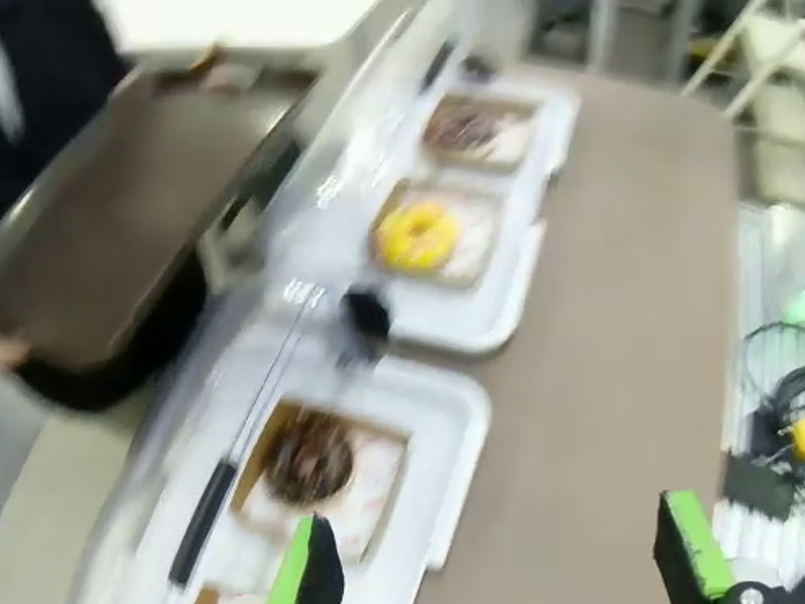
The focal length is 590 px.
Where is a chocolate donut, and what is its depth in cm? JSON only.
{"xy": [310, 451], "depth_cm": 54.7}
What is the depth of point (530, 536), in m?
0.529
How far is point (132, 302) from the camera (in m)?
0.444
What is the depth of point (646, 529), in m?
0.524
